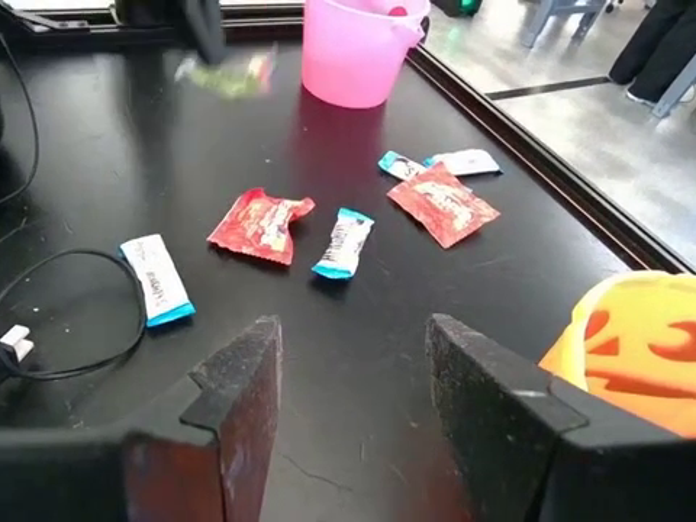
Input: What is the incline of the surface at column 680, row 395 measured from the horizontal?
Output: About 79 degrees
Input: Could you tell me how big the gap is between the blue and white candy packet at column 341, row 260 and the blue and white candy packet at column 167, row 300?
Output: About 9.8 cm
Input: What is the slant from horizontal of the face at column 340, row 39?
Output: About 80 degrees
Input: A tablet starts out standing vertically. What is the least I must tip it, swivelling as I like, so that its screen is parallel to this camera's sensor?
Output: About 47 degrees
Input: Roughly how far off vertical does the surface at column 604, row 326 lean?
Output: About 6 degrees
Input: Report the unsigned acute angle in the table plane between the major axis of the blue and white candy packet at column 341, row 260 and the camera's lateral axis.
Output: About 75 degrees
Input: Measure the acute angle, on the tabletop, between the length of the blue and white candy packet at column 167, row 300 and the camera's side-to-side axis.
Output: About 57 degrees
